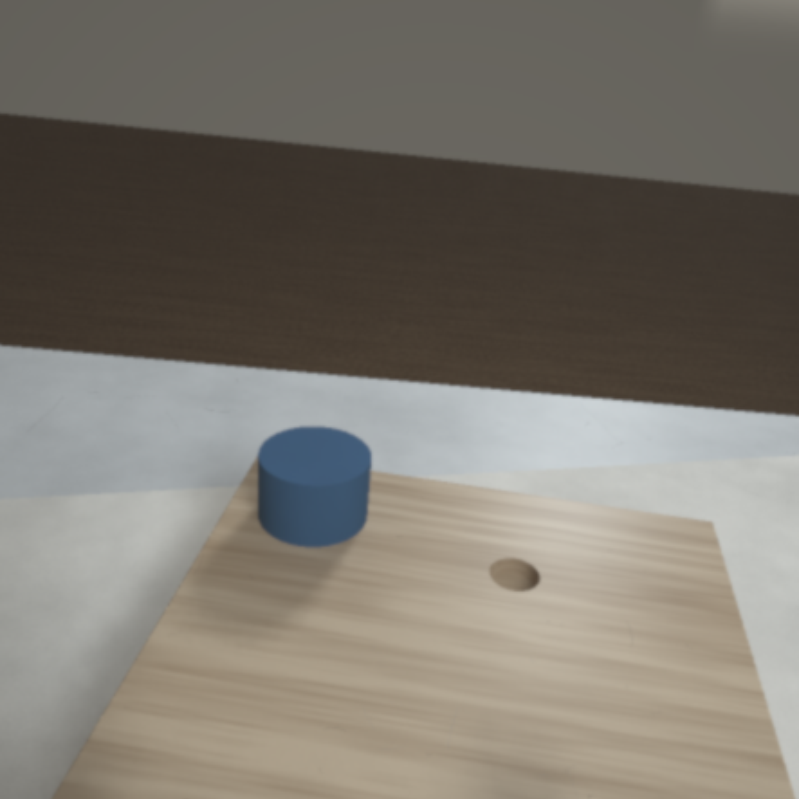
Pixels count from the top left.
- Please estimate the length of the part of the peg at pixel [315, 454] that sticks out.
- 2cm
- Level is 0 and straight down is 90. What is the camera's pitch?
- 28 degrees
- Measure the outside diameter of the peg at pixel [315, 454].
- 3cm
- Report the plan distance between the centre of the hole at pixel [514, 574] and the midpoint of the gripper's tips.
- 12cm
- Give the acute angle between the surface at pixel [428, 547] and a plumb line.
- 90 degrees
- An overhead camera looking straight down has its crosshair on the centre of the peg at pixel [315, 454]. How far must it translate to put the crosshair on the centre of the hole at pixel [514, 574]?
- 7cm
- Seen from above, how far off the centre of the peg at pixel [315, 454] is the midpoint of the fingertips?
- 15cm
